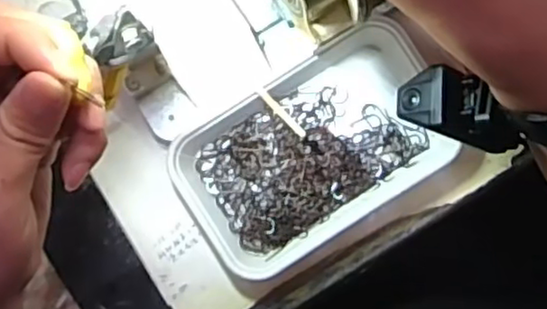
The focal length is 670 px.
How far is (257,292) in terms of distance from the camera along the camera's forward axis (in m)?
0.456

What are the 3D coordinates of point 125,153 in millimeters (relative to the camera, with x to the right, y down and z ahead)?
(-101, -1, 464)

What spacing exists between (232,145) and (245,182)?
0.027 meters

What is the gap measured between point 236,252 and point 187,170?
64mm

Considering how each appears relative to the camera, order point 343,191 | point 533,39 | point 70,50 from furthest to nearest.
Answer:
point 343,191
point 70,50
point 533,39

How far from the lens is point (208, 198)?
1.487 feet

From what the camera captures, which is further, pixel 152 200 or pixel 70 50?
pixel 152 200

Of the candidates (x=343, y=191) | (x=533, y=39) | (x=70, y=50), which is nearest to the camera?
(x=533, y=39)

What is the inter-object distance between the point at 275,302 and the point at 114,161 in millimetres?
146

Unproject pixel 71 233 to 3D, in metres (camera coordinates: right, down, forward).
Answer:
(-0.139, 0.054, 0.468)

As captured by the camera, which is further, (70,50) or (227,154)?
(227,154)

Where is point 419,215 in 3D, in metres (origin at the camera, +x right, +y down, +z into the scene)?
(0.098, 0.041, 0.451)

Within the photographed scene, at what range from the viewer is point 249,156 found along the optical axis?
454 mm

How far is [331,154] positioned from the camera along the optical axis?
450 mm

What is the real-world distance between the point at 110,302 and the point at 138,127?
0.400ft

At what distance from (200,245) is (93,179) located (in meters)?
0.087

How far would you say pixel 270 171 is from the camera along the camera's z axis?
17.81 inches

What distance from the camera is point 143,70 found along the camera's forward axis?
17.12 inches

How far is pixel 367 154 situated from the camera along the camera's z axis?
45.0 cm

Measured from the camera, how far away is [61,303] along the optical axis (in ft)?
1.549

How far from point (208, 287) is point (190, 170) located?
0.081 metres

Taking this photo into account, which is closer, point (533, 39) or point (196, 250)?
point (533, 39)

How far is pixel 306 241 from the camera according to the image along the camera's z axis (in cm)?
44.0
